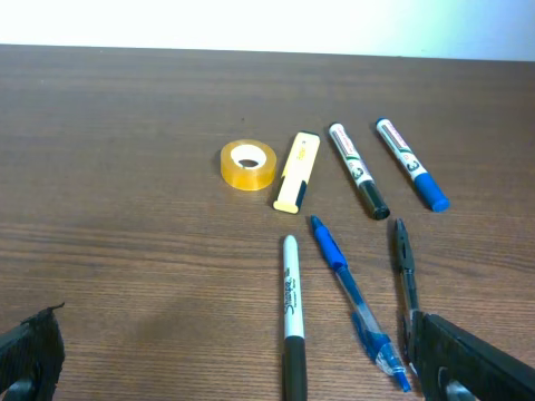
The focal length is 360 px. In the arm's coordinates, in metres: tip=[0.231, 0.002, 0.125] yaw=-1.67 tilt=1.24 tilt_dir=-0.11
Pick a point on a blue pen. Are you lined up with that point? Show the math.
Blue pen: pixel (349, 284)
Where the gripper would land if it went straight down: below the picture
Gap right in the picture: about 0.081 m
Gap up in the picture: about 0.103 m
Picture right, in the arm's axes = (cos(yaw), sin(yaw)) = (cos(-1.67), sin(-1.67)) = (-0.099, -0.995)
Picture up, in the arm's axes = (-sin(yaw), cos(yaw)) = (0.995, -0.099)
Move = gap right * picture right + gap up * picture up = 0.081 * (-0.099, -0.995) + 0.103 * (0.995, -0.099) = (0.094, -0.091) m
Target = tip + move = (0.231, 0.002) + (0.094, -0.091) = (0.325, -0.089) m
Distance to move = sqrt(0.094^2 + (-0.091)^2) = 0.131 m
Lined up (within 0.02 m)? 0.131 >= 0.02, so no
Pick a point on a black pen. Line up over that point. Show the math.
Black pen: pixel (402, 263)
Where the gripper would land if it went straight down: below the picture
Gap right in the picture: about 0.126 m
Gap up in the picture: about 0.121 m
Picture right, in the arm's axes = (cos(yaw), sin(yaw)) = (cos(-1.67), sin(-1.67)) = (-0.099, -0.995)
Picture up, in the arm's axes = (-sin(yaw), cos(yaw)) = (0.995, -0.099)
Move = gap right * picture right + gap up * picture up = 0.126 * (-0.099, -0.995) + 0.121 * (0.995, -0.099) = (0.108, -0.137) m
Target = tip + move = (0.231, 0.002) + (0.108, -0.137) = (0.339, -0.135) m
Distance to move = sqrt(0.108^2 + (-0.137)^2) = 0.174 m
Lined up already (within 0.02 m)? 0.174 >= 0.02, so no
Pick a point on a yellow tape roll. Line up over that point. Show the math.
Yellow tape roll: pixel (247, 166)
Where the gripper would land if it went straight down: below the picture
Gap right in the picture: about 0.009 m
Gap up in the picture: about 0.238 m
Picture right, in the arm's axes = (cos(yaw), sin(yaw)) = (cos(-1.67), sin(-1.67)) = (-0.099, -0.995)
Picture up, in the arm's axes = (-sin(yaw), cos(yaw)) = (0.995, -0.099)
Move = gap right * picture right + gap up * picture up = 0.009 * (-0.099, -0.995) + 0.238 * (0.995, -0.099) = (0.236, -0.033) m
Target = tip + move = (0.231, 0.002) + (0.236, -0.033) = (0.467, -0.031) m
Distance to move = sqrt(0.236^2 + (-0.033)^2) = 0.238 m
Lined up already (within 0.02 m)? 0.238 >= 0.02, so no
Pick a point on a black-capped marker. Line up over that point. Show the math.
Black-capped marker: pixel (359, 169)
Where the gripper would land if it went straight down: below the picture
Gap right in the picture: about 0.114 m
Gap up in the picture: about 0.223 m
Picture right, in the arm's axes = (cos(yaw), sin(yaw)) = (cos(-1.67), sin(-1.67)) = (-0.099, -0.995)
Picture up, in the arm's axes = (-sin(yaw), cos(yaw)) = (0.995, -0.099)
Move = gap right * picture right + gap up * picture up = 0.114 * (-0.099, -0.995) + 0.223 * (0.995, -0.099) = (0.211, -0.136) m
Target = tip + move = (0.231, 0.002) + (0.211, -0.136) = (0.442, -0.134) m
Distance to move = sqrt(0.211^2 + (-0.136)^2) = 0.251 m
Lined up already (within 0.02 m)? 0.251 >= 0.02, so no
